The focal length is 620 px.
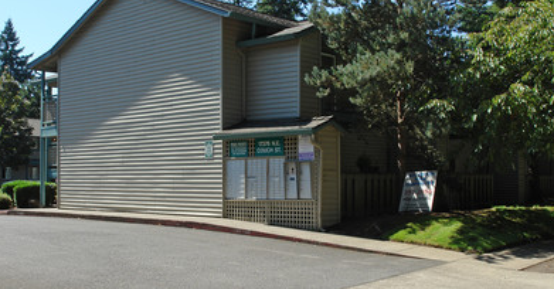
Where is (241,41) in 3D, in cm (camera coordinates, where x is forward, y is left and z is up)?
(1903, 110, 319)

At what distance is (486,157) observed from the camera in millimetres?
15331

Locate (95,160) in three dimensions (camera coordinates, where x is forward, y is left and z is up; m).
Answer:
(22.52, 6.66, -0.59)

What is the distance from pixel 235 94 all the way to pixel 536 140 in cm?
878

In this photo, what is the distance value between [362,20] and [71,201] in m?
13.3

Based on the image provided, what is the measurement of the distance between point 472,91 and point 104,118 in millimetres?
13099

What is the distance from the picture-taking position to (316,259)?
12.4 metres

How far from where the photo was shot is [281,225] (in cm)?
1699

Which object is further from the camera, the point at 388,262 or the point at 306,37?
the point at 306,37

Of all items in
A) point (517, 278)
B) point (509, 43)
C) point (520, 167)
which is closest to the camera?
point (517, 278)

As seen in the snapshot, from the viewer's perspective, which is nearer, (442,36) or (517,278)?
(517,278)

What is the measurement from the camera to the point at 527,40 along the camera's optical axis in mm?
13883

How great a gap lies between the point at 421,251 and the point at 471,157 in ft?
10.4

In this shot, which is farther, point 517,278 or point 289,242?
point 289,242

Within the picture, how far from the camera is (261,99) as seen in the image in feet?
62.4

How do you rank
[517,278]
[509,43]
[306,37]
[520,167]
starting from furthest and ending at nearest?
[520,167], [306,37], [509,43], [517,278]

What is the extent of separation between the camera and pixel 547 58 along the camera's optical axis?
1390cm

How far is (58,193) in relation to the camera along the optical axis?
943 inches

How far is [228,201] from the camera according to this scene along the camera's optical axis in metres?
18.2

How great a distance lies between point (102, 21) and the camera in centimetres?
2238

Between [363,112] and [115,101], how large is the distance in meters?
9.18

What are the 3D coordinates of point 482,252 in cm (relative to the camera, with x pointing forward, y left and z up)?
(1376, -450, -237)

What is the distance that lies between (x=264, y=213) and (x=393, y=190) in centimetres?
479
